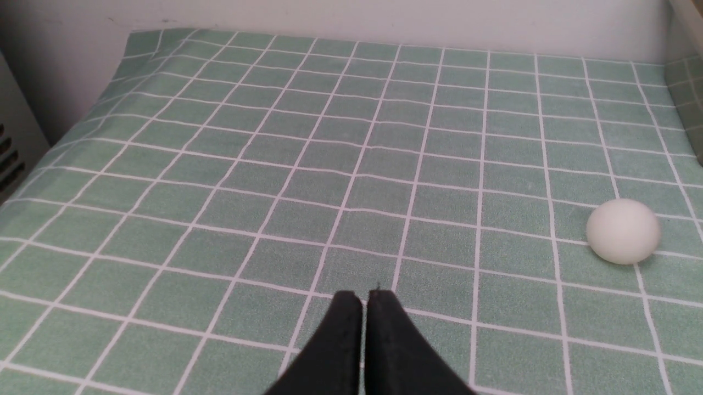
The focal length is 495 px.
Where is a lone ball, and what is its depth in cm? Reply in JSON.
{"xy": [623, 231], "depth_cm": 28.1}
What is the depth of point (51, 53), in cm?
61.1
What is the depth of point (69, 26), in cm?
58.1
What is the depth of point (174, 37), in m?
0.53
